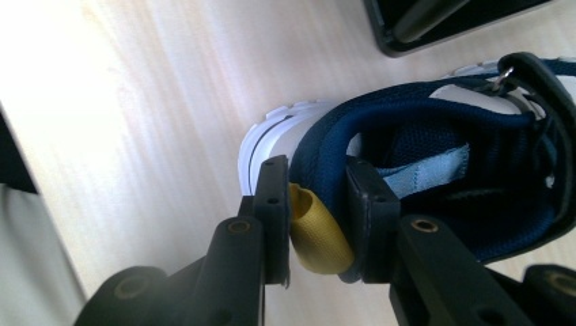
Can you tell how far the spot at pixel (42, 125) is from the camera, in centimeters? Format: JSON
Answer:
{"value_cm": 19}
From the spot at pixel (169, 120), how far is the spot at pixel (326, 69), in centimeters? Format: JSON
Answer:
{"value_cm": 10}
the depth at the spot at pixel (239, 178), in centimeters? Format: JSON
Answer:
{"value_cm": 19}
